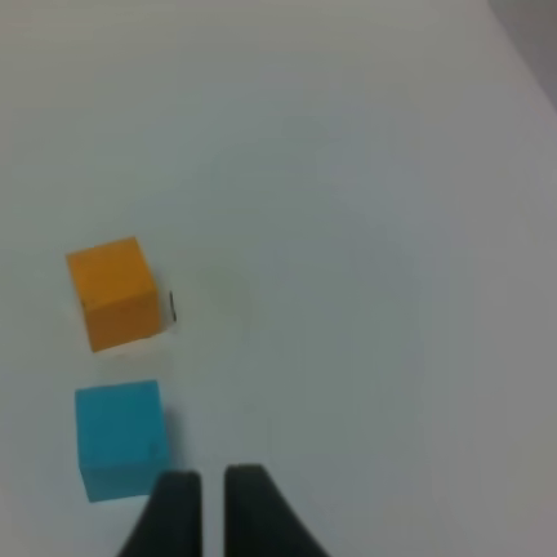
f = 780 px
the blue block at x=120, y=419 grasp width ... 4.0 centimetres
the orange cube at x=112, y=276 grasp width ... 3.9 centimetres
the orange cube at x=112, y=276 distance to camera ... 40.6 centimetres
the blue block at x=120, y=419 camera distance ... 35.7 centimetres
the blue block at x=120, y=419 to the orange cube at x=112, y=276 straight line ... 8.3 centimetres
